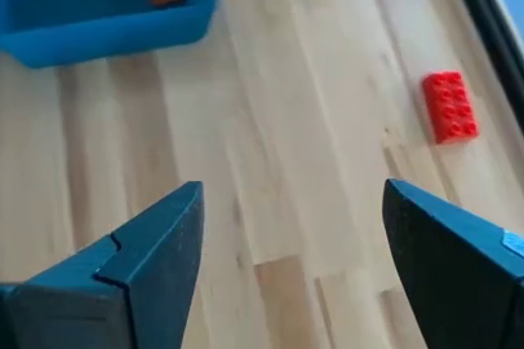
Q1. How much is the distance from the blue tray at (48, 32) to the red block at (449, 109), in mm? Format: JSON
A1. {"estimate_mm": 340}

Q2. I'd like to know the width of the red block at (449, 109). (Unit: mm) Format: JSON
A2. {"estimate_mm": 37}

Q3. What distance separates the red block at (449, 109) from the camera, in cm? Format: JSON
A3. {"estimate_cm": 37.6}

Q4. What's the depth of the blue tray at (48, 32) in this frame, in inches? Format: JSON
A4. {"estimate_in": 12.2}

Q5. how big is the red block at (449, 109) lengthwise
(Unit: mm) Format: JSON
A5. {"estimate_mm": 66}

